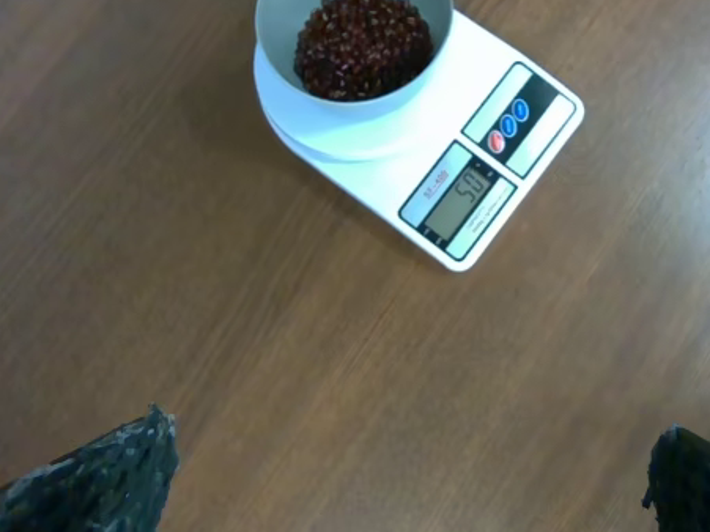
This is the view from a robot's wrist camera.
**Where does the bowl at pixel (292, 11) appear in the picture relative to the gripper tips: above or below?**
above

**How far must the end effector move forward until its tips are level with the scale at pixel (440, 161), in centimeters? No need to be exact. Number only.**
28

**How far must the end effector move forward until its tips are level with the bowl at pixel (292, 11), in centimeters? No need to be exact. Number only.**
31

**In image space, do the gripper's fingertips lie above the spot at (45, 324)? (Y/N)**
N

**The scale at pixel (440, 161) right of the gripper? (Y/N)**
Y

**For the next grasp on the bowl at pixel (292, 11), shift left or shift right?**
left

